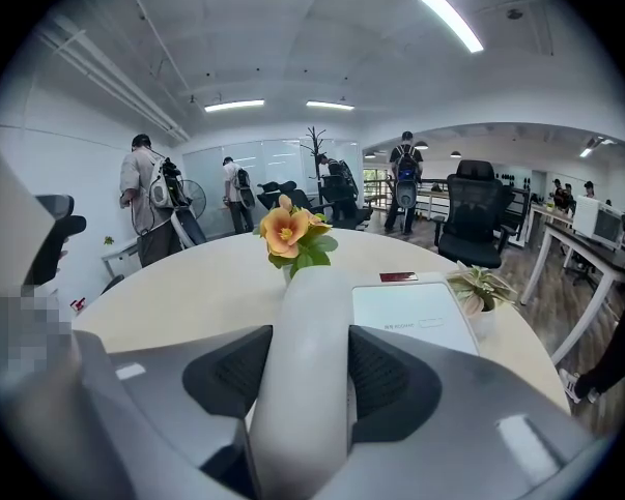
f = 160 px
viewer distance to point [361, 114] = 13 feet
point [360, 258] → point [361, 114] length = 20 feet
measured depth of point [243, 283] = 1 foot
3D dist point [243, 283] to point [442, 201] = 14 feet
